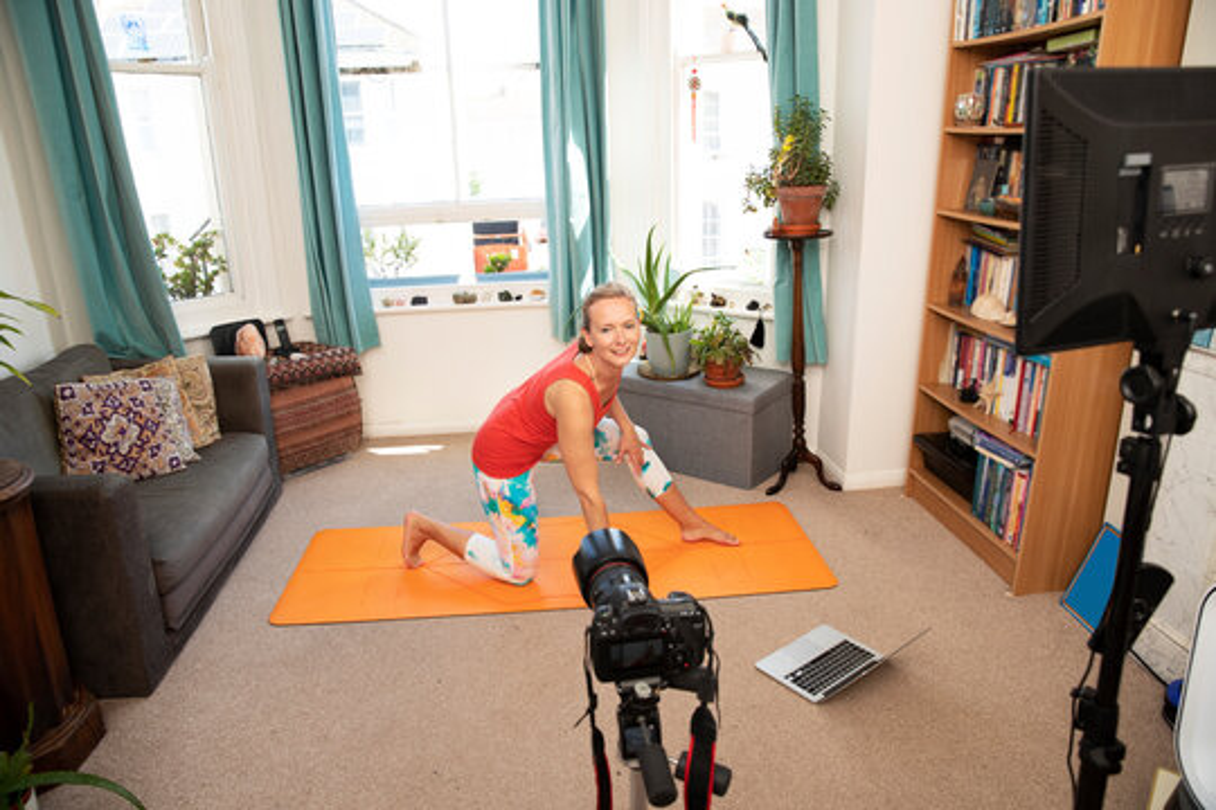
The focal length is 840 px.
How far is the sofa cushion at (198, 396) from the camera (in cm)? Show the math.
Opposite edges: (188, 355), (210, 445)
Actual size ~ 36.0 cm
Apparent size = sqrt((210 - 188)**2 + (445 - 355)**2) = 93 px
Distance from the camera = focal length * actual size / apparent size = 840 * 36.0 / 93 = 325.2 cm
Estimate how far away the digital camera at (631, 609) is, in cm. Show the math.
Opposite edges: (619, 529), (619, 684)
Actual size ~ 18.7 cm
Apparent size = 684 - 529 = 155 px
Distance from the camera = focal length * actual size / apparent size = 840 * 18.7 / 155 = 101.3 cm
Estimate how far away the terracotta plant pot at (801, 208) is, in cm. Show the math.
Opposite edges: (775, 194), (825, 194)
Actual size ~ 19.1 cm
Apparent size = 825 - 775 = 50 px
Distance from the camera = focal length * actual size / apparent size = 840 * 19.1 / 50 = 320.9 cm
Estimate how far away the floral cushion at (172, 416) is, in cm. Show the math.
Opposite edges: (162, 376), (188, 462)
Actual size ~ 32.3 cm
Apparent size = sqrt((188 - 162)**2 + (462 - 376)**2) = 90 px
Distance from the camera = focal length * actual size / apparent size = 840 * 32.3 / 90 = 301.5 cm
